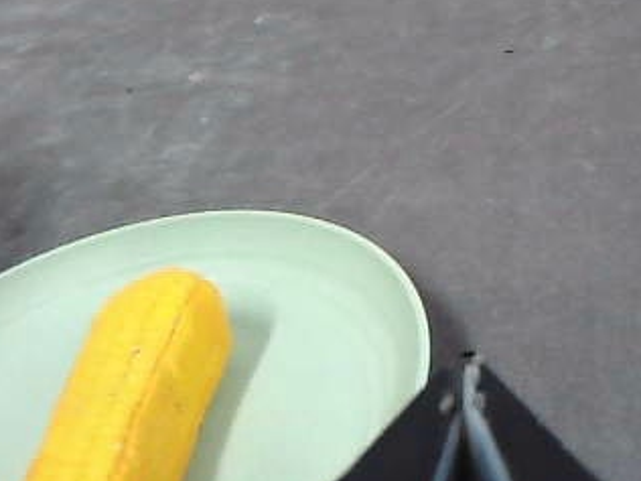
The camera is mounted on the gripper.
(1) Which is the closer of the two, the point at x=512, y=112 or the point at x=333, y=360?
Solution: the point at x=333, y=360
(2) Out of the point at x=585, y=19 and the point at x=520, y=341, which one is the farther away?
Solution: the point at x=585, y=19
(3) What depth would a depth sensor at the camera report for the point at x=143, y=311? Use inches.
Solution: 12.1 in
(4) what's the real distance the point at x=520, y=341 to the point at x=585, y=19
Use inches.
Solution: 10.8 in
